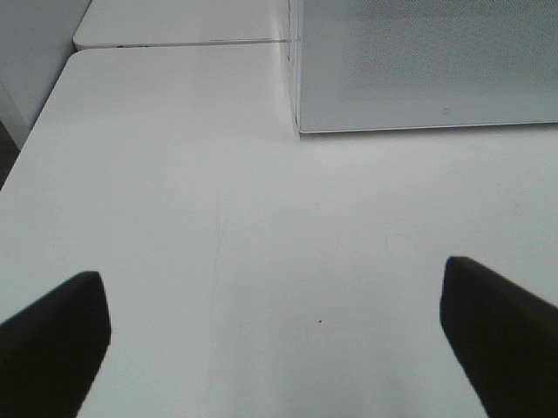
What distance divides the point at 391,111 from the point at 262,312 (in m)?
0.279

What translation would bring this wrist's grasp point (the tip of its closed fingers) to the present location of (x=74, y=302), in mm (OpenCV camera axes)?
(-48, -5, -18)

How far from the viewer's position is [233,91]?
2.056ft

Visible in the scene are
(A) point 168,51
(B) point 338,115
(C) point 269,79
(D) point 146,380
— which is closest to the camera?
(D) point 146,380

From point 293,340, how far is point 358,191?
0.620 feet

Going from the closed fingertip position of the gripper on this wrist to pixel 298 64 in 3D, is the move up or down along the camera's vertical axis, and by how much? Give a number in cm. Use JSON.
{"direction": "up", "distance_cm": 16.8}

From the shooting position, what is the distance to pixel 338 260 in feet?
1.406

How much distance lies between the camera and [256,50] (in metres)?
0.698

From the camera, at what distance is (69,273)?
1.402 ft

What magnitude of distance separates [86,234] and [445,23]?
425mm

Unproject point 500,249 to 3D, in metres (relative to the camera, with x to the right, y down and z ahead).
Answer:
(0.222, 0.059, 0.432)

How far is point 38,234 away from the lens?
1.512 feet

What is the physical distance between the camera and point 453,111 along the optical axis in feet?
1.695

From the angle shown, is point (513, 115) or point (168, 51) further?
point (168, 51)

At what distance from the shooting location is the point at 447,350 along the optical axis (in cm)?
36.7

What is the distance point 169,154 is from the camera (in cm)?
53.9

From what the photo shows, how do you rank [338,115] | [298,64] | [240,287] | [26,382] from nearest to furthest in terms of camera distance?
[26,382] < [240,287] < [298,64] < [338,115]

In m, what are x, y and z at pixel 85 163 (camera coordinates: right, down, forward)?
(-0.236, -0.033, 0.532)

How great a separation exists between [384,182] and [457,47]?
16.0 centimetres

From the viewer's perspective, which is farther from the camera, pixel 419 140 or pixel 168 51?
pixel 168 51

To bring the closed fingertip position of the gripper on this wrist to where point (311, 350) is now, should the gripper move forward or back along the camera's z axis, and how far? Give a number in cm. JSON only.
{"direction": "forward", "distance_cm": 24.9}

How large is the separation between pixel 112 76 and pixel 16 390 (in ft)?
2.128

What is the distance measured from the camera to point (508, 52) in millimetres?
457

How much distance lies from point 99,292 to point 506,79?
50.0 centimetres

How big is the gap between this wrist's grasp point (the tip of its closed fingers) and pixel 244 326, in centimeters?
28.1

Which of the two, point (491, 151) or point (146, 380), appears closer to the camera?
point (146, 380)

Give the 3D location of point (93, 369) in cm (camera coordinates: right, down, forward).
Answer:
(-4.7, 4.6, 11.2)
